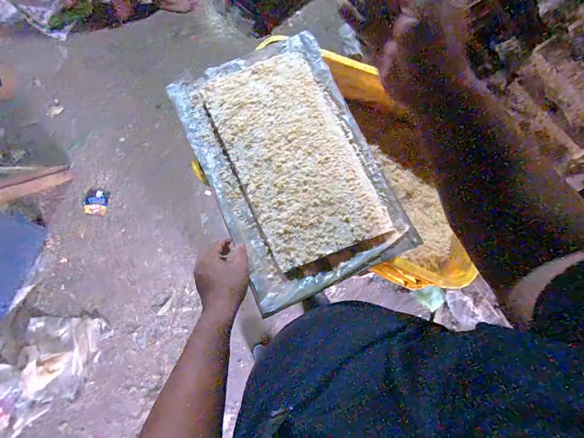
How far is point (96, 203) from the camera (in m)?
1.468
